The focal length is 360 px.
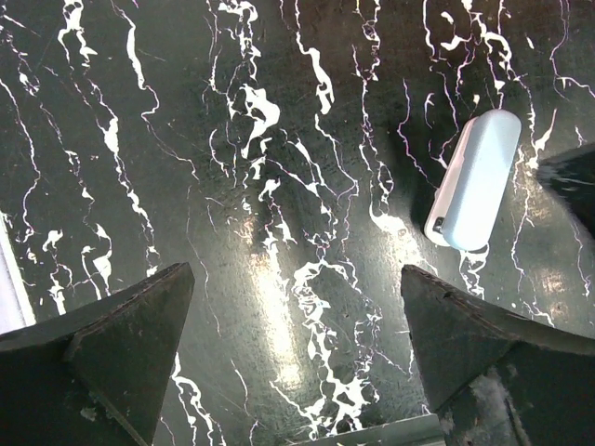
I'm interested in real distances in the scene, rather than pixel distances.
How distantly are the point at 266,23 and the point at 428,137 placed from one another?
0.159 m

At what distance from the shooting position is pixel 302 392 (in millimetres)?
318

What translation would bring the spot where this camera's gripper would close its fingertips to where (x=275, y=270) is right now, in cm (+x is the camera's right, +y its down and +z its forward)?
(-1.8, 1.8, 15.8)

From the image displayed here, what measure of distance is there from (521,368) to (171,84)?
11.94 inches

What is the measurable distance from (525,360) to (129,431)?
98 millimetres

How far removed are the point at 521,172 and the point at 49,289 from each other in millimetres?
412

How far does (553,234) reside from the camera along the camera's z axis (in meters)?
0.301

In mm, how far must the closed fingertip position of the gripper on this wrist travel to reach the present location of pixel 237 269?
167

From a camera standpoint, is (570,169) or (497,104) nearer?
(570,169)

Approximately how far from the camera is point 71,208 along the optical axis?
30.4 centimetres

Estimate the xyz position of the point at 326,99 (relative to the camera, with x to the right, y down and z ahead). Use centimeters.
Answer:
(2.3, -10.2, 29.3)

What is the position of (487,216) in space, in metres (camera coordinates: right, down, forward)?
(0.134, -0.007, 0.256)

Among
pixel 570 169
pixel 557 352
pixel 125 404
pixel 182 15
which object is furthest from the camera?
pixel 182 15

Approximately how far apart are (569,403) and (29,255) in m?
0.373

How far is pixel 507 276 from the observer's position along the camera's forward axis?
305mm

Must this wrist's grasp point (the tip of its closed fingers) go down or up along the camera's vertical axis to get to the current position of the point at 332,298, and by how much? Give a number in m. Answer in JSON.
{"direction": "down", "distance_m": 0.042}

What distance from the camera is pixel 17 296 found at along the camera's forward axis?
0.312 m

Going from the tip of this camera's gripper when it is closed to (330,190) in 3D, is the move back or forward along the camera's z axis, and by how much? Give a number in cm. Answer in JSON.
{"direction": "forward", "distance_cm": 15.1}

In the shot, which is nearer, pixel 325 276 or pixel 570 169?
pixel 570 169

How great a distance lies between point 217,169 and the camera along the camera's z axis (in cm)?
29.9

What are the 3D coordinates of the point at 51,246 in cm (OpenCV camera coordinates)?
(-21.2, 1.7, 30.7)

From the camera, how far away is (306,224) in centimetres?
30.3

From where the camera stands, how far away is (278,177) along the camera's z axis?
300mm

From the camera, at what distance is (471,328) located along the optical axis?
8.9 cm

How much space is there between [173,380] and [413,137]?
29.3cm

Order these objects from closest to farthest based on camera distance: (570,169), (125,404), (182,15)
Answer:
(125,404)
(570,169)
(182,15)

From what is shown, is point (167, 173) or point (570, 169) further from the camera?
point (167, 173)
